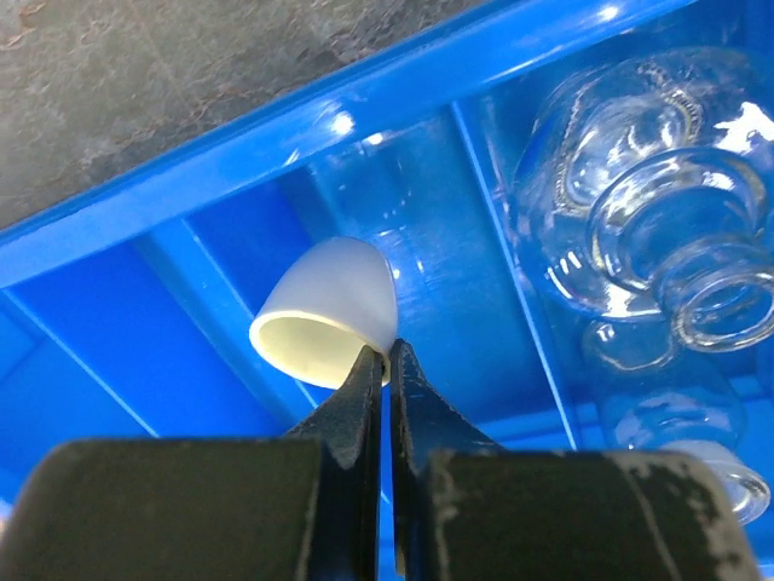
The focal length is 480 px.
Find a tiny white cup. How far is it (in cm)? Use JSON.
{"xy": [331, 305], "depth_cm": 13.0}
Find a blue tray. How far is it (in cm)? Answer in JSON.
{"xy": [136, 285], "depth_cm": 21.2}
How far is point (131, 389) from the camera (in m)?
0.197
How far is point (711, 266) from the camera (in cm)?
9.3
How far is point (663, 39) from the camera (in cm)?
14.2
